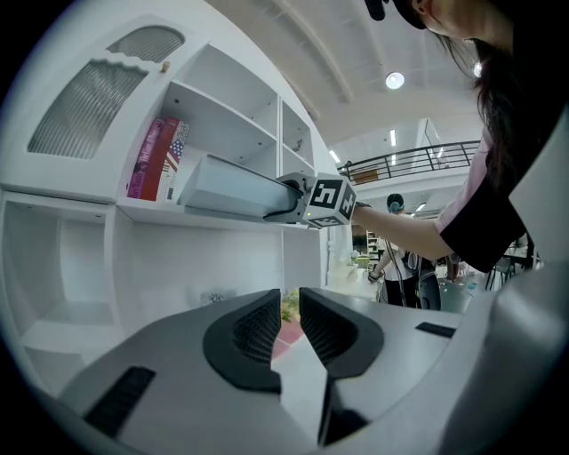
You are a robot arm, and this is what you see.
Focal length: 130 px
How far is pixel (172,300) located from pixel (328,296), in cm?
approx 53.5 cm
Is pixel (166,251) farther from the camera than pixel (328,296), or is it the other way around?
I think pixel (166,251).
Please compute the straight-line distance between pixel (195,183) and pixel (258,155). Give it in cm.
~41.4 cm
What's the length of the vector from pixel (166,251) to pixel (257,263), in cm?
Around 39.8 cm.
